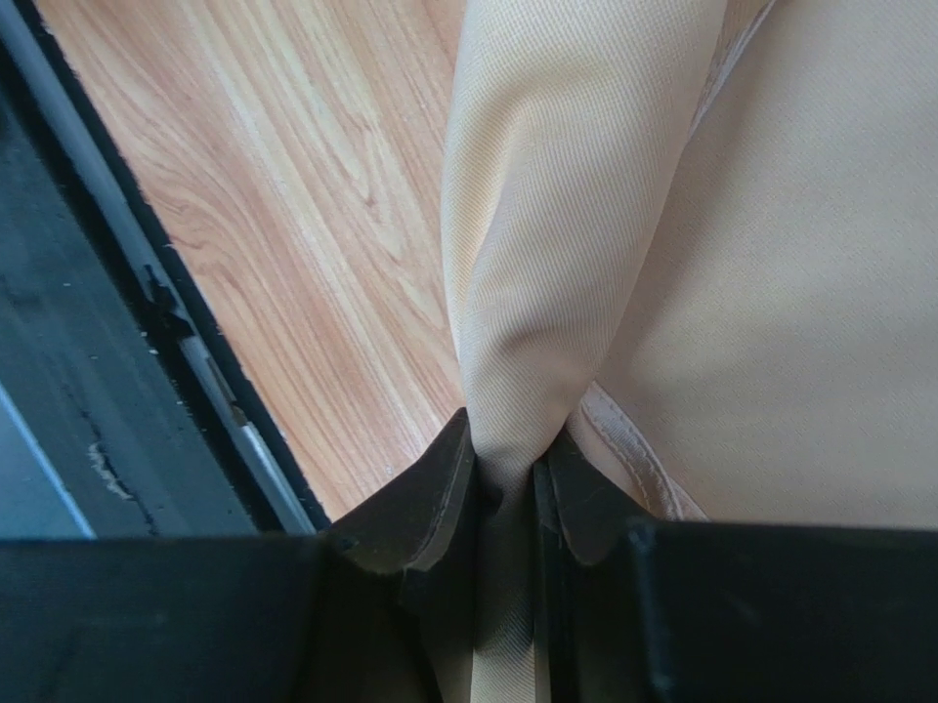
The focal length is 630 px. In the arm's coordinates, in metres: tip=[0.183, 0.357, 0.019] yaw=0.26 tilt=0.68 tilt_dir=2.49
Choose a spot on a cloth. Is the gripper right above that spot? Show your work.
Cloth: at (792, 250)
Spot straight below the gripper: (514, 411)
Gap right in the image: about 0.057 m
Gap up in the image: about 0.045 m
Image right, in the arm's axes = (cos(yaw), sin(yaw)) = (cos(0.26), sin(0.26)) = (0.966, 0.257)
Image up, in the arm's axes = (-sin(yaw), cos(yaw)) = (-0.257, 0.966)
Move = gap right * image right + gap up * image up = 0.057 * (0.966, 0.257) + 0.045 * (-0.257, 0.966) = (0.043, 0.058) m
Goal = tip + move = (0.183, 0.357) + (0.043, 0.058) = (0.226, 0.415) m
Distance to move = sqrt(0.043^2 + 0.058^2) = 0.072 m
Lined up (within 0.02 m)? 0.072 >= 0.02, so no
